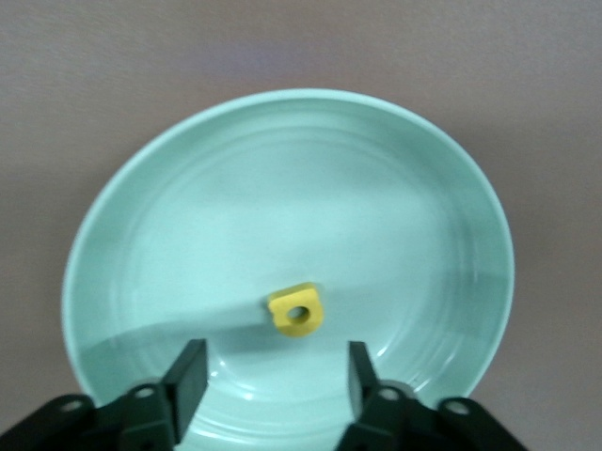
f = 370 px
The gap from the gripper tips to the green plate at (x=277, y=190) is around 3.0in.
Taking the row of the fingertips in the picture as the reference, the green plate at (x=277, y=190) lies above it.
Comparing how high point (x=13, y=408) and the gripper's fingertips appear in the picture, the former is lower.
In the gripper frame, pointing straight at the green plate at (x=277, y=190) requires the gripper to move up.
